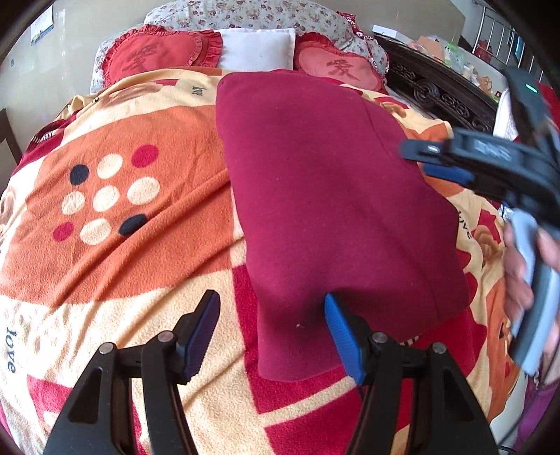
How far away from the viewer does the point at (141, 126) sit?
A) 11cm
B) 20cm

B

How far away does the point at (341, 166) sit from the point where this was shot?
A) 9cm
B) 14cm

B

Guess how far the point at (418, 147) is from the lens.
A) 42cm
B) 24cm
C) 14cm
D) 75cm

C

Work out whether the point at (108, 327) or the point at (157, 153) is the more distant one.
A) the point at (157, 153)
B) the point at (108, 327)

A

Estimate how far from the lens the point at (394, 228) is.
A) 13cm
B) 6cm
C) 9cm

A

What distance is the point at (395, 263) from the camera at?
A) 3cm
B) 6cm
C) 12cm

C

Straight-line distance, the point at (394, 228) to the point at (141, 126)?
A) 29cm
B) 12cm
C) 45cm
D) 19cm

A

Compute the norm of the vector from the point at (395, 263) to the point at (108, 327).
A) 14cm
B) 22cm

B

